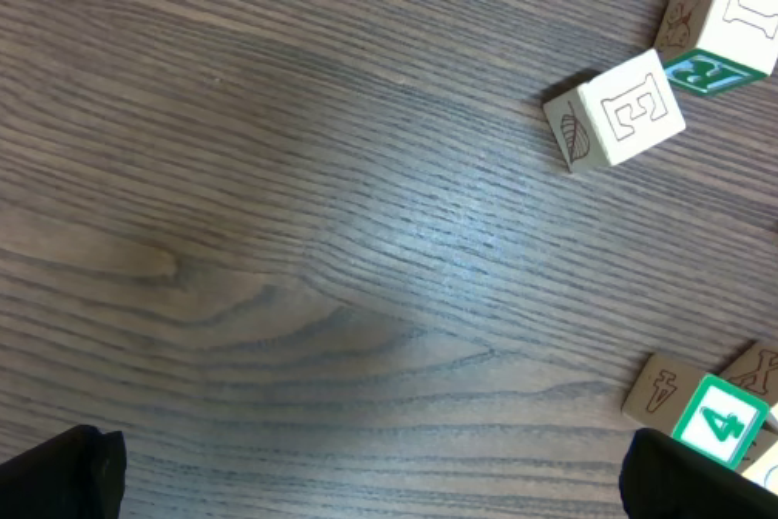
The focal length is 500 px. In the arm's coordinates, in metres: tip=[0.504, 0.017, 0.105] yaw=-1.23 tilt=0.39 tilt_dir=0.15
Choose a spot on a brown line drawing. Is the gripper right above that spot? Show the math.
Brown line drawing: pixel (666, 388)
Spot straight below the gripper: (331, 343)
Offset right in the image ~ 0.131 m
Offset up in the image ~ -0.016 m
Image right, in the arm's axes = (cos(yaw), sin(yaw)) = (cos(-1.23), sin(-1.23)) = (0.334, -0.942)
Image up, in the arm's axes = (-sin(yaw), cos(yaw)) = (0.942, 0.334)
Move = offset right * image right + offset up * image up = 0.131 * (0.334, -0.942) + (-0.016) * (0.942, 0.334) = (0.029, -0.129) m
Target = tip + move = (0.504, 0.017) + (0.029, -0.129) = (0.533, -0.112) m
Length of the move = sqrt(0.029**2 + (-0.129)**2) = 0.132 m
Lined up (within 0.02 m)? 0.132 >= 0.02, so no
